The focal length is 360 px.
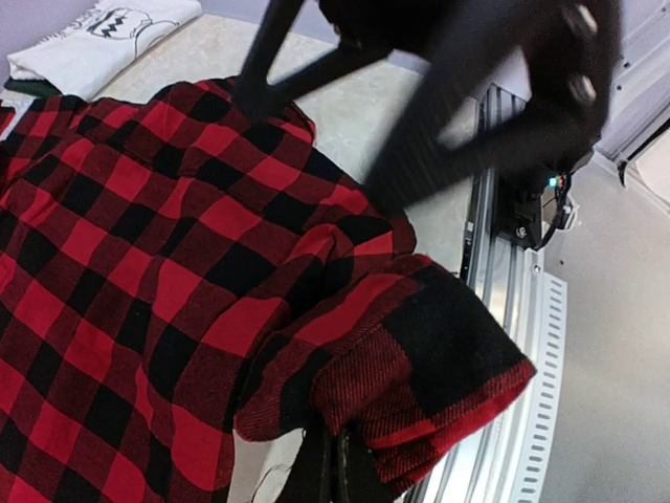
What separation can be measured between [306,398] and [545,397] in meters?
0.317

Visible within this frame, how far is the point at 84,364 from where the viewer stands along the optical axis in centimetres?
23.3

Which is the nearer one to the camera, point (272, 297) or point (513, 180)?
point (272, 297)

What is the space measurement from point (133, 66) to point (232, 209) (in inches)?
12.37

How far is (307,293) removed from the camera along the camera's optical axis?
22.1 cm

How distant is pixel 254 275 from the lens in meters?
0.260

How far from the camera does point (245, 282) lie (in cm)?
25.3

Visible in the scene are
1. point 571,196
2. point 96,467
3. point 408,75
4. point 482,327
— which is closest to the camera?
point 482,327

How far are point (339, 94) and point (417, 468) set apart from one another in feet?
1.427

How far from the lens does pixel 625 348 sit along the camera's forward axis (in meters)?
0.334

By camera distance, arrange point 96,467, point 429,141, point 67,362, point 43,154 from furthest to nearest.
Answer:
point 43,154
point 67,362
point 96,467
point 429,141

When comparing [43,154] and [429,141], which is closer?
[429,141]

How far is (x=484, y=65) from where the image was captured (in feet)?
0.200

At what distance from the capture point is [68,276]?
0.264m

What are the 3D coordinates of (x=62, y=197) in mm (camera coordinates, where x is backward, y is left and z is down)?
(-296, 282, -51)

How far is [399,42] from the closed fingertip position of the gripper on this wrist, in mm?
158

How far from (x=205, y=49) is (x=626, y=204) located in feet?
2.354

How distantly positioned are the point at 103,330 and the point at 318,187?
235 mm

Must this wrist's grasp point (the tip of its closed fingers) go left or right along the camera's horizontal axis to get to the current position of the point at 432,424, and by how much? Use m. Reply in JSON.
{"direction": "right", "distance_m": 0.026}

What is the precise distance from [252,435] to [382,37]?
169mm

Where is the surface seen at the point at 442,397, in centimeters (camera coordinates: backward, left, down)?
(-8.6, -2.9, 4.0)

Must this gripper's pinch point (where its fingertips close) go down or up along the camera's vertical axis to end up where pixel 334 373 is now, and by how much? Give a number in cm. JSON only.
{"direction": "up", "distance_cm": 2.0}

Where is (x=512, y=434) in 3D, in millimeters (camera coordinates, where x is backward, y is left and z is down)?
(-271, -167, 175)

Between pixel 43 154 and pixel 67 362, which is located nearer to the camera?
pixel 67 362

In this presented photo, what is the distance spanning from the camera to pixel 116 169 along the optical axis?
0.315 meters

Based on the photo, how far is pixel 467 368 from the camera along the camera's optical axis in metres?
0.087

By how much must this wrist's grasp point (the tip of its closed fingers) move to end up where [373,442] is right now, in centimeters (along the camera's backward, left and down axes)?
(1.3, -1.0, -0.4)
